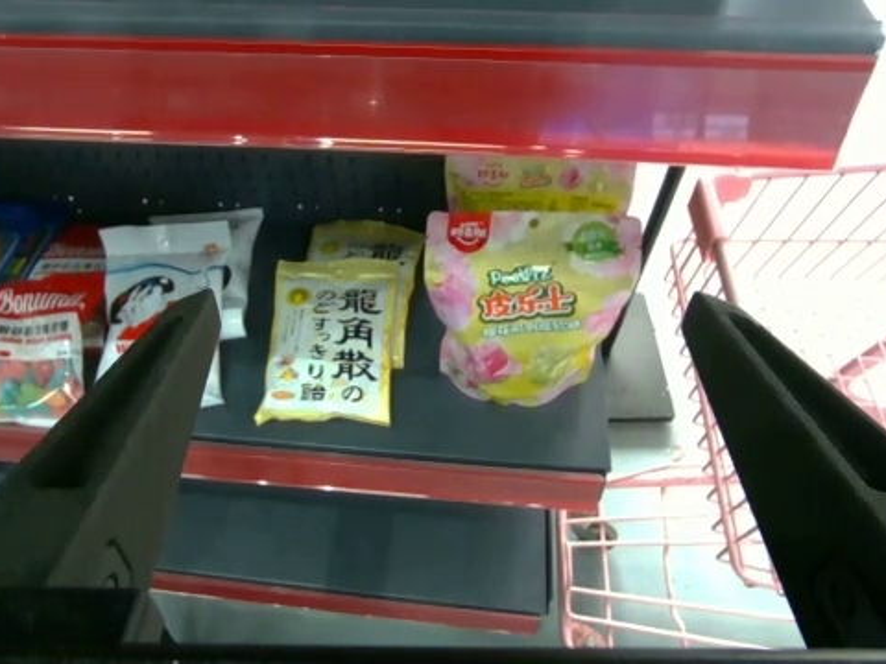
<question>Guess how far the yellow bag at column 327, row 371 is from the lens.</question>
<answer>~60.8 cm</answer>
<question>Please work out how wide the yellow bag at column 327, row 371 is.</question>
<answer>~12.2 cm</answer>
